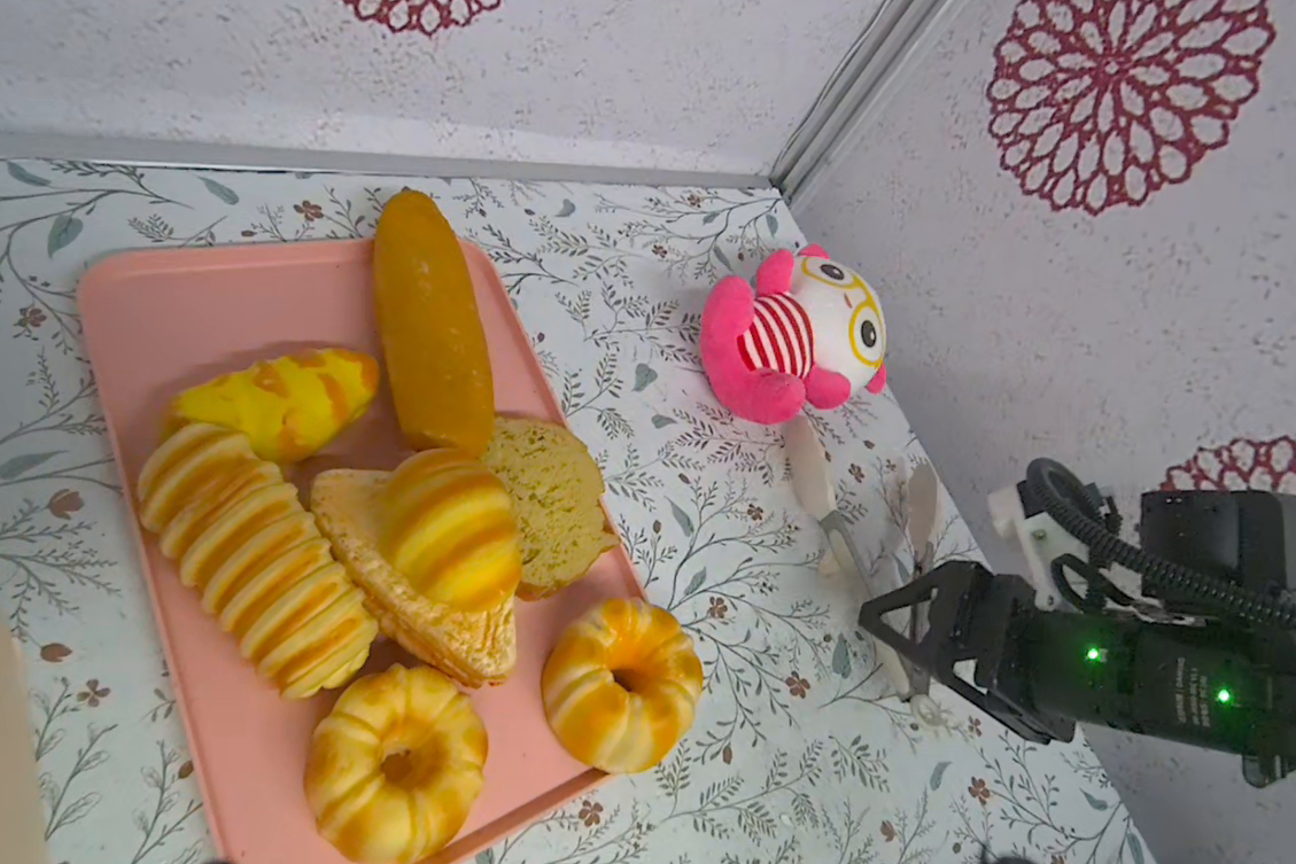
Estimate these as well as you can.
The real width of the small ridged bun located at (402, 740) is roughly 3 in.
The distance from the small ridged bun located at (402, 740) to the pink tray located at (187, 314) is 11 in.
